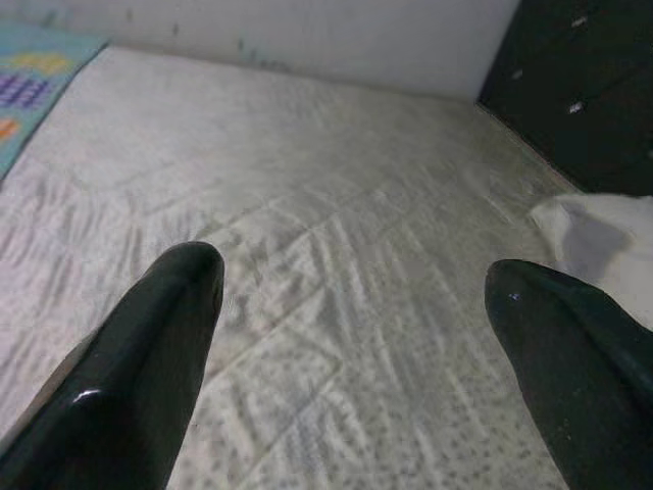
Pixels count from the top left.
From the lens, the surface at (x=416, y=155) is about 102 centimetres away.
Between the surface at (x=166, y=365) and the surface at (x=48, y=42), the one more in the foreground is the surface at (x=166, y=365).
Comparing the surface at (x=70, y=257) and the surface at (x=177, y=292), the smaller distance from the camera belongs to the surface at (x=177, y=292).
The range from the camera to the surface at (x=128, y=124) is 83 centimetres.
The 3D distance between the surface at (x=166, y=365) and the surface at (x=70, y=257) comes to 56 centimetres.
